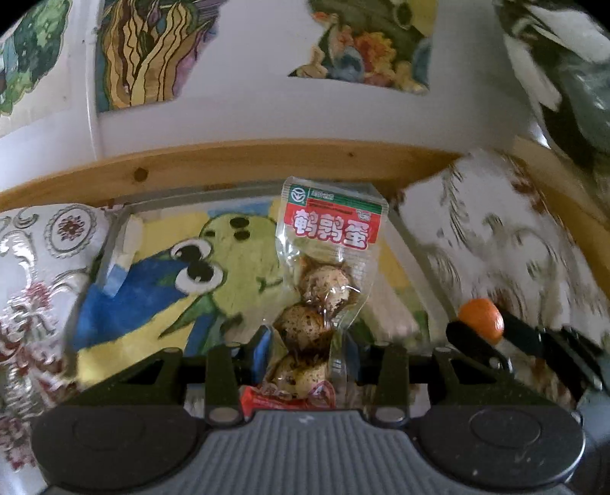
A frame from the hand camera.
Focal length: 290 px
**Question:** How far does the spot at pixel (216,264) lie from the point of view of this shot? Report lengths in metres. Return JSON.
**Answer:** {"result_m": 0.311}

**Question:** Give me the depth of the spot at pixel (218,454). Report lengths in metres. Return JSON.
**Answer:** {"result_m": 0.045}

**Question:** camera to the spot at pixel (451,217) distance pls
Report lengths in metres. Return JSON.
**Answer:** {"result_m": 0.316}

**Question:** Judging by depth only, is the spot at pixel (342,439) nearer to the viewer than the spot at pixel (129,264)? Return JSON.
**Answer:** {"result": true}

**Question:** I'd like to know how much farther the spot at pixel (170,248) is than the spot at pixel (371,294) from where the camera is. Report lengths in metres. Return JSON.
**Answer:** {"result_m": 0.056}

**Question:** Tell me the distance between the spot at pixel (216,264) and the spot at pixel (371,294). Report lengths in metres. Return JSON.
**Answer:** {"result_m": 0.174}

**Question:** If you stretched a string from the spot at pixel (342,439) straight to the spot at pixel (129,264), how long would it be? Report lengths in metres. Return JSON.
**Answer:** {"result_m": 0.319}

